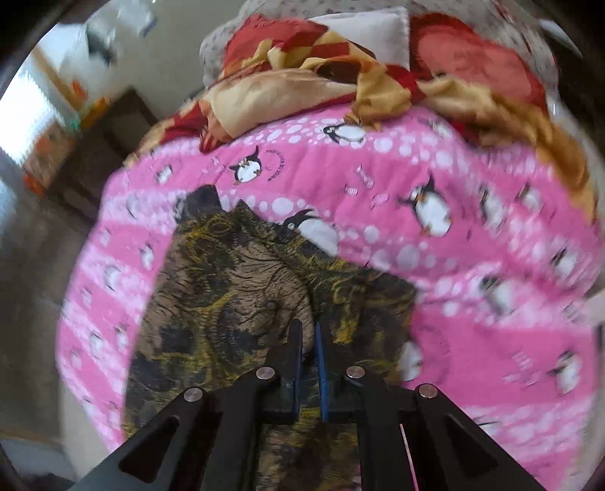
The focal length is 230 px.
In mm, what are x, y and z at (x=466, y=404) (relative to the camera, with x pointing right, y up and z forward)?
(128, -109, 126)

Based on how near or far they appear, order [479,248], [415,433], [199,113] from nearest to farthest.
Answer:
[415,433] < [479,248] < [199,113]

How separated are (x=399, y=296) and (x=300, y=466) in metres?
0.152

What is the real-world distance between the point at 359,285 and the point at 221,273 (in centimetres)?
11.7

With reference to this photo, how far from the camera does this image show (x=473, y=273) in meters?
0.146

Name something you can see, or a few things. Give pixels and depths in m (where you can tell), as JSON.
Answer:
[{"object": "white pillow", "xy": [362, 30]}, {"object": "quilt", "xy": [453, 246], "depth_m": 0.156}, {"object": "garment", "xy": [246, 286], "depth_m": 0.183}]

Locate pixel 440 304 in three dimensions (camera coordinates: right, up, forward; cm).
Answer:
(10.5, -2.9, 15.6)

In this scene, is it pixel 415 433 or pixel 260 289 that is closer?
pixel 415 433

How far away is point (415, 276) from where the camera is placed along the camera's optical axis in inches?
6.90

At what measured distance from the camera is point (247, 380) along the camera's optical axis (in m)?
0.075

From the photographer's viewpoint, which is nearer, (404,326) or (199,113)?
(404,326)

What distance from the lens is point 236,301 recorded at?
184mm

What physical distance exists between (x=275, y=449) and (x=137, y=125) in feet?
6.773

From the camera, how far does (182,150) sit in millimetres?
303

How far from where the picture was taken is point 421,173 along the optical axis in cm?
16.8

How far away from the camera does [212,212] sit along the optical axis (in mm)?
201

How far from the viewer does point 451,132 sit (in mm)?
198

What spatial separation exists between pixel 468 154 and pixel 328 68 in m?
0.203
